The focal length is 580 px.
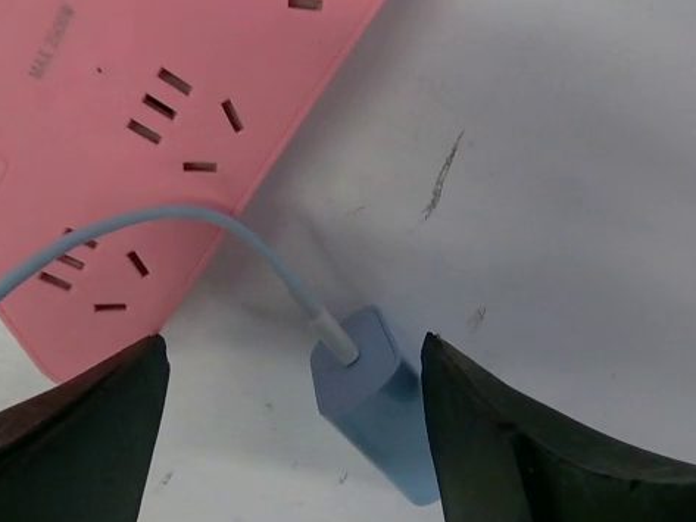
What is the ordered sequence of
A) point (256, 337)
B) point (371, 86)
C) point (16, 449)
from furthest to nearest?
point (256, 337) → point (371, 86) → point (16, 449)

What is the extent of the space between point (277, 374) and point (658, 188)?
12.7 centimetres

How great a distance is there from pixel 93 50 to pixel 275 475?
144 millimetres

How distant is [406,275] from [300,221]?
3.6 cm

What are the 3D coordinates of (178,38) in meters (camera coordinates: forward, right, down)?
(0.113, -0.034, -0.044)

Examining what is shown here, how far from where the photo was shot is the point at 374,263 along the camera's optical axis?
0.171 metres

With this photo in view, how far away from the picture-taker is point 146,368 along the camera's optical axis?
128 mm

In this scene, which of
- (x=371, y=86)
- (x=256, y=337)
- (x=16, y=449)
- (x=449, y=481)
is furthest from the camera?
(x=256, y=337)

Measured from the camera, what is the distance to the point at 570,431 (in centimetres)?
8.8

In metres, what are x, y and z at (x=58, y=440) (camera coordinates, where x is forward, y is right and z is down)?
(0.084, -0.044, 0.027)

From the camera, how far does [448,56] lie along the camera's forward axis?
15.3cm

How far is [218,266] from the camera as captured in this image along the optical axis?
165mm

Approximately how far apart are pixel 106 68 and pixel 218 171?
1.19 inches

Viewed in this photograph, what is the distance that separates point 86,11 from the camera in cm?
10.7

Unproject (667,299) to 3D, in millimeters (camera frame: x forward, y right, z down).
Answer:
(190, 102, 12)

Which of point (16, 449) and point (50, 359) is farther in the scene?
point (50, 359)

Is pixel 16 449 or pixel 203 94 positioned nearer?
pixel 16 449

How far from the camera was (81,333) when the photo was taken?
13.3 cm

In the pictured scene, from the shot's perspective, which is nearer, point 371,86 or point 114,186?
point 114,186

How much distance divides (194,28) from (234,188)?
34mm

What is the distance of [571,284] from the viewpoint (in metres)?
0.183

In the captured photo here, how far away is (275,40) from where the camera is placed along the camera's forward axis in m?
0.117

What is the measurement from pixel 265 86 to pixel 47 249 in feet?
0.196
